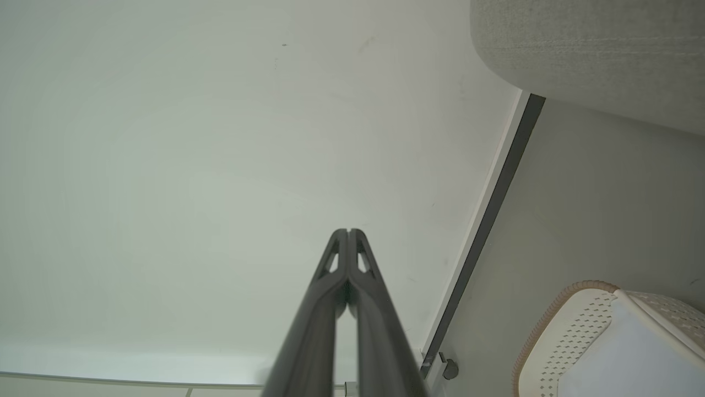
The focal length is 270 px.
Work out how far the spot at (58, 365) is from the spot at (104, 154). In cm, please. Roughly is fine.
Somewhere around 103 centimetres.
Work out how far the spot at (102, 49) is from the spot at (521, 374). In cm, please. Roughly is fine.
Somewhere around 100 centimetres.
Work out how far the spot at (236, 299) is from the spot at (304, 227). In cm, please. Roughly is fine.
Somewhere around 35 centimetres.
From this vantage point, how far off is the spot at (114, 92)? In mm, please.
It's about 546 millimetres away.
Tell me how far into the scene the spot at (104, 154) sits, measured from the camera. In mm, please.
It's about 608 millimetres away.
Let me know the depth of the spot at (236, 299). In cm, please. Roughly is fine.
Its depth is about 86 centimetres.
